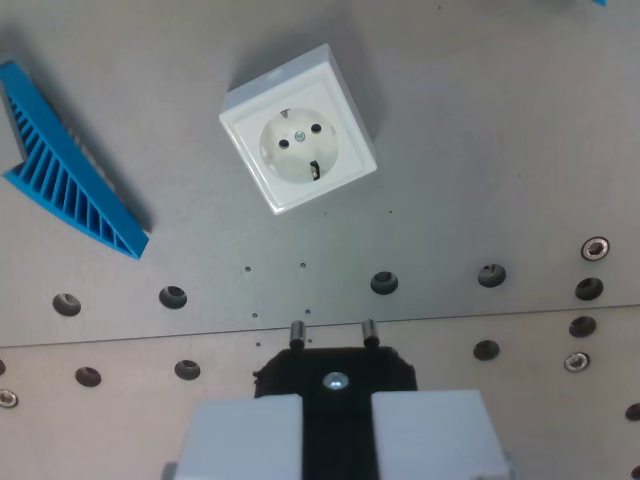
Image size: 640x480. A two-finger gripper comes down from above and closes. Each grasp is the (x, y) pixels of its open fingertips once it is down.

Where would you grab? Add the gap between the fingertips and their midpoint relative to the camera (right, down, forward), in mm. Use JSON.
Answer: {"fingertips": [[233, 158], [371, 92]], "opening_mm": 82, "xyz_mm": [-6, -66, 332]}

